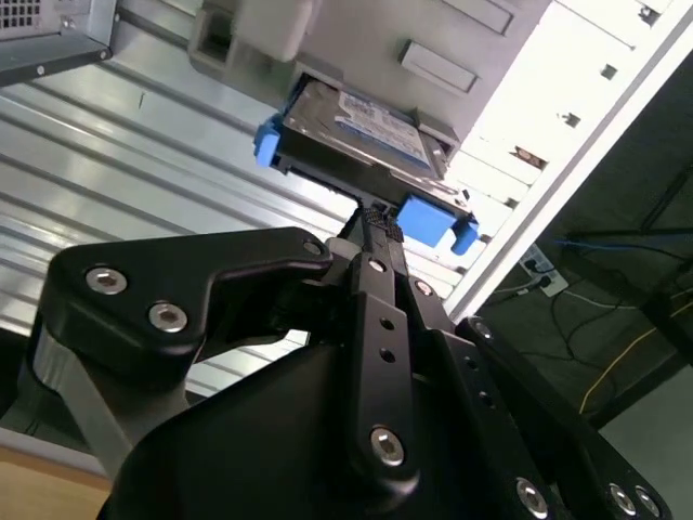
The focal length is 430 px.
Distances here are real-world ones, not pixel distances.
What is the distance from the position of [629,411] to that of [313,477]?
1976 mm

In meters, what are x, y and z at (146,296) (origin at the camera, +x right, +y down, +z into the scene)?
(-0.035, 0.007, 0.074)

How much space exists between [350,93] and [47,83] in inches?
9.59

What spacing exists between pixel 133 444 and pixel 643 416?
1.964m

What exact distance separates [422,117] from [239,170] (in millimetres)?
160

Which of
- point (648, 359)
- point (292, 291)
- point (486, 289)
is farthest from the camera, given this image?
point (648, 359)

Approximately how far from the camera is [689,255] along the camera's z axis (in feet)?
4.245

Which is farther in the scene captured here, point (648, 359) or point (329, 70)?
point (648, 359)

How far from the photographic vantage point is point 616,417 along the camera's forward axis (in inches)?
65.11

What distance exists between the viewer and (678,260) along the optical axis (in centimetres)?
130.4

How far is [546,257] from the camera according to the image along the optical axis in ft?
4.335

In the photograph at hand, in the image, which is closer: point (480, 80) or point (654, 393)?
point (480, 80)

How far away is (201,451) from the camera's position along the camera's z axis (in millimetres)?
60

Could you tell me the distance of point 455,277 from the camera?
420 millimetres

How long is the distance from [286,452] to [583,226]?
1393 millimetres

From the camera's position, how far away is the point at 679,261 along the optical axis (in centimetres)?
130.6

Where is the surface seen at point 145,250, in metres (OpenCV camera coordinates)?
(-0.039, -0.001, 0.084)

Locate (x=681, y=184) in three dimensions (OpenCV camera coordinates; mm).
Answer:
(936, -201, 1179)

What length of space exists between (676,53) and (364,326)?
35.8cm

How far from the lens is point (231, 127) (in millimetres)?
350

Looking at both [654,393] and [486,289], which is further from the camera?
[654,393]

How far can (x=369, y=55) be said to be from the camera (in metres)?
0.309

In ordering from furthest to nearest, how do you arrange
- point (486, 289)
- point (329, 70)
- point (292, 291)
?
1. point (486, 289)
2. point (329, 70)
3. point (292, 291)
